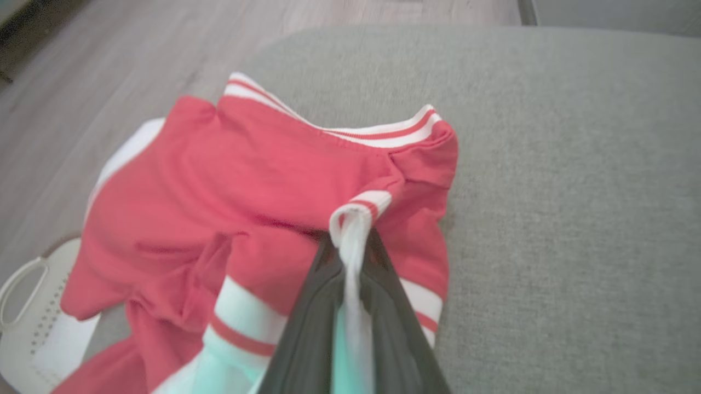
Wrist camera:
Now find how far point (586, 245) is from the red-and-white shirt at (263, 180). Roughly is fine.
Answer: 0.15 m
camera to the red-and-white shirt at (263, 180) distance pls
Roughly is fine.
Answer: 0.13 m
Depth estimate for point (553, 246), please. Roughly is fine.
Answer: 0.12 m
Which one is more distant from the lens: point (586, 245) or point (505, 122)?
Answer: Point (505, 122)
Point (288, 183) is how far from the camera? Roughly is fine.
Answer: 0.13 m
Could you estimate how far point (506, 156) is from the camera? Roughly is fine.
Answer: 0.14 m
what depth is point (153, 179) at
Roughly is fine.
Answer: 0.15 m
